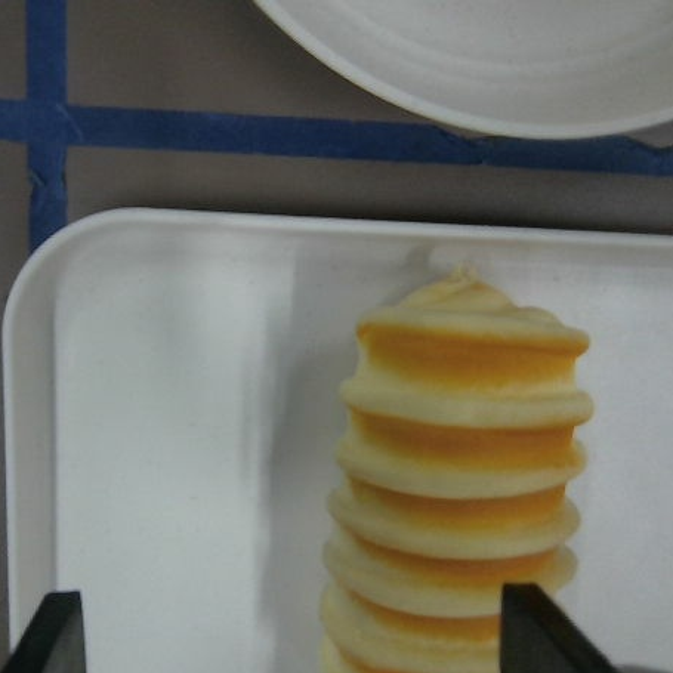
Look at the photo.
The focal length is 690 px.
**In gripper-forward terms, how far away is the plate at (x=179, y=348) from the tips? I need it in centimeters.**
3.7

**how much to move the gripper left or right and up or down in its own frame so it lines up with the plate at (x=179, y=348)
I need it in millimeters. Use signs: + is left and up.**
+28, +56

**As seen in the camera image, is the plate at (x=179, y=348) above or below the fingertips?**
above

